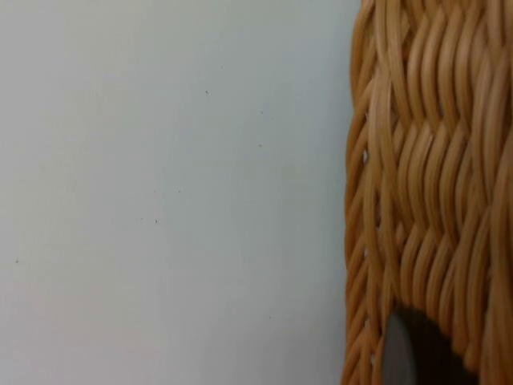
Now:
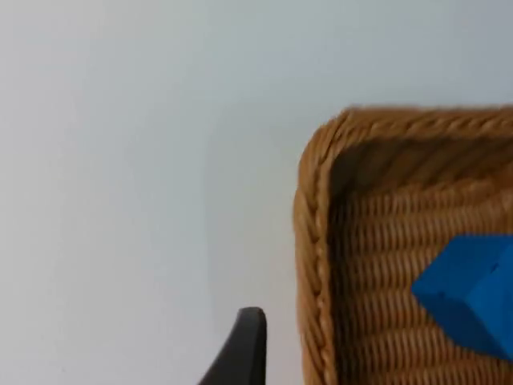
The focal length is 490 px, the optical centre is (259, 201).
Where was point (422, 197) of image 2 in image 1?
out of view
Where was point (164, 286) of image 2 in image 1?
out of view
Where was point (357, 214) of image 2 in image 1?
out of view
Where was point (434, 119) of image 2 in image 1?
out of view
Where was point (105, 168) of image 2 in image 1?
out of view
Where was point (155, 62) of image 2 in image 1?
out of view
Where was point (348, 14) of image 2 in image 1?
out of view
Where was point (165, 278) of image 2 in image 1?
out of view
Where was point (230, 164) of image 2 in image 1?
out of view
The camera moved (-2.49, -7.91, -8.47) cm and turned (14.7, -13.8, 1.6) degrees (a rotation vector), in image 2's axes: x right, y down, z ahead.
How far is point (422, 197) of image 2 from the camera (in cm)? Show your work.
Same point in image 1: out of view, so can't triangulate
Depth ~ 34.0 cm
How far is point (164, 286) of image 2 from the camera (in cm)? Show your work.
Same point in image 1: out of view, so can't triangulate
Depth ~ 29.5 cm
